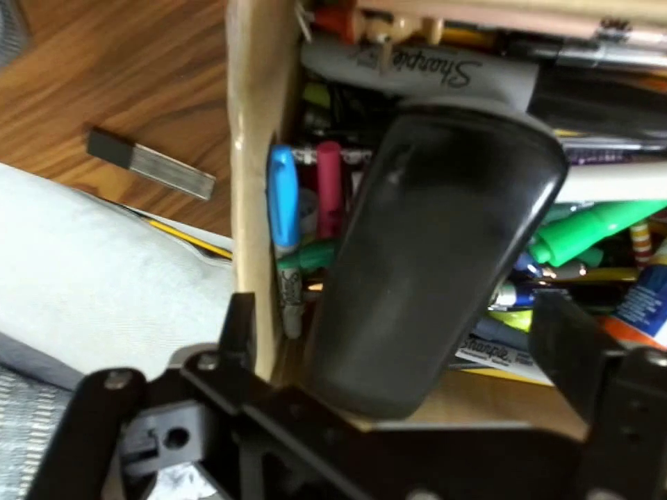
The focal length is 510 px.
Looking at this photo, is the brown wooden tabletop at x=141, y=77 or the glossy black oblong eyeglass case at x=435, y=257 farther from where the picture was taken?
the brown wooden tabletop
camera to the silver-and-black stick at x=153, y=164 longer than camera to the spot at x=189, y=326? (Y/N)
N
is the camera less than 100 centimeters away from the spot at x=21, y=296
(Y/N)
Y
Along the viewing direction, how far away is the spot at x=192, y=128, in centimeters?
26.1 centimeters
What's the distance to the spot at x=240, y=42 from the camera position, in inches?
5.8 inches
